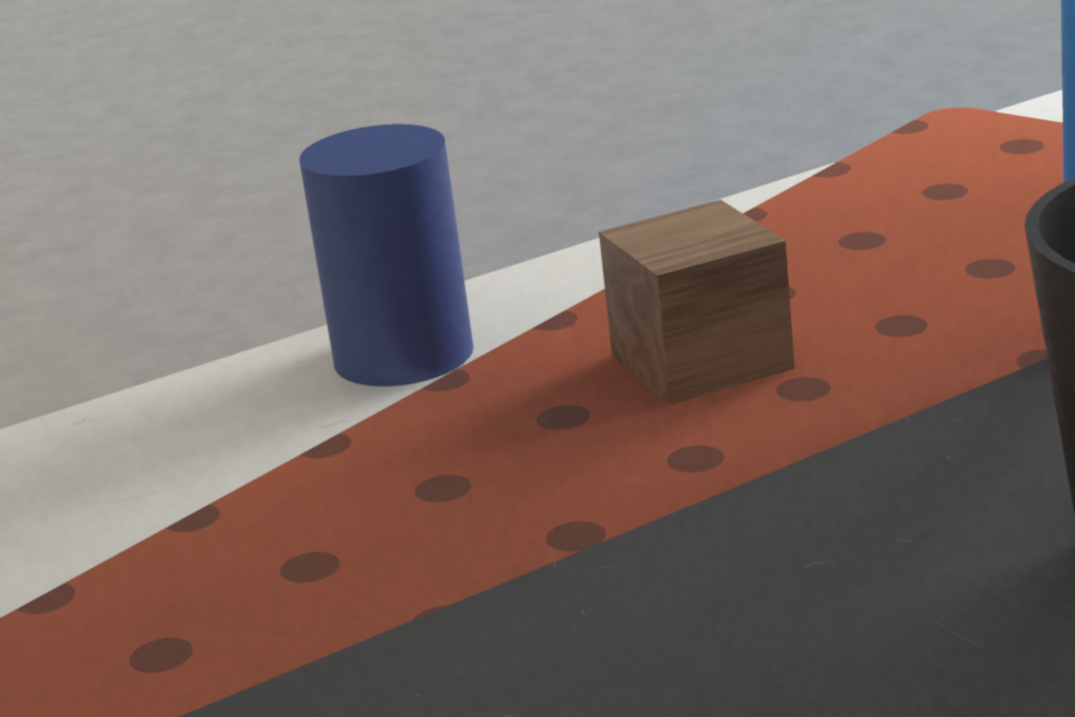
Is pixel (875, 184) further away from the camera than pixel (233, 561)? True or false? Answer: True
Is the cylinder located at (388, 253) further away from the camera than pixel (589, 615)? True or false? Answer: True
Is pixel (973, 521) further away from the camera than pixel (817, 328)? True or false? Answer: False
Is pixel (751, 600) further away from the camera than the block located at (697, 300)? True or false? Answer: False
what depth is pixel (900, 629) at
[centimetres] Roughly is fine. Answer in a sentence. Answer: The range from the camera to pixel (900, 629) is 51 centimetres.
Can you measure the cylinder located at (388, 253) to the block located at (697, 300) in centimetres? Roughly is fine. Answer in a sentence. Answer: A string stretched from the cylinder located at (388, 253) to the block located at (697, 300) would measure 10 centimetres.
